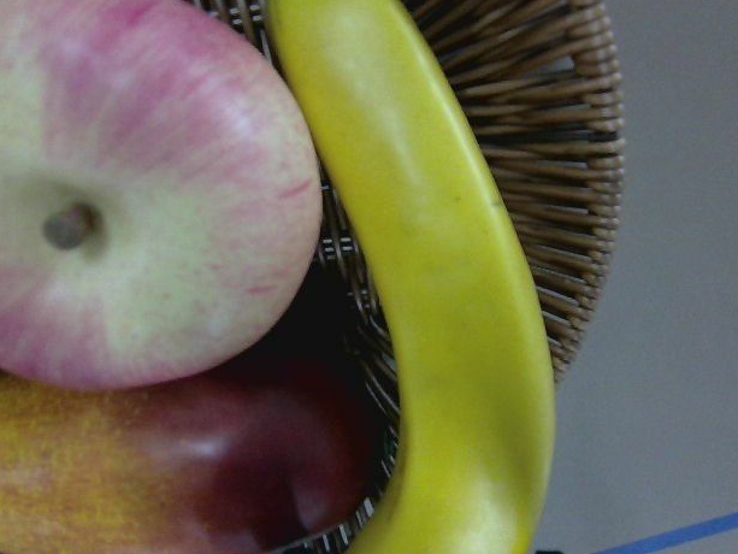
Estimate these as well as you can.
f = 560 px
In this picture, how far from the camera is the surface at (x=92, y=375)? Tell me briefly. Around 4.1 inches.
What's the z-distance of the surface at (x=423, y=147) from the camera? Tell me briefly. That's 4.4 inches.
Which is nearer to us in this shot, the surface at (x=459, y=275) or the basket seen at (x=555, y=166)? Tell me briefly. Should be the surface at (x=459, y=275).
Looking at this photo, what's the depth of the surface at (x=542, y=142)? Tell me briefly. About 5.6 inches from the camera.
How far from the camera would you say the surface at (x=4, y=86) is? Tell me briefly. 3.4 inches or so.
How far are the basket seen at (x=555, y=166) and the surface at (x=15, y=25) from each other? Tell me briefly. Straight line: 4.6 inches.
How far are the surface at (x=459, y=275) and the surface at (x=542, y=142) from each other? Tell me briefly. Looks like 2.0 inches.
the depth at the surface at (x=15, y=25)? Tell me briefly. 3.4 inches, roughly.
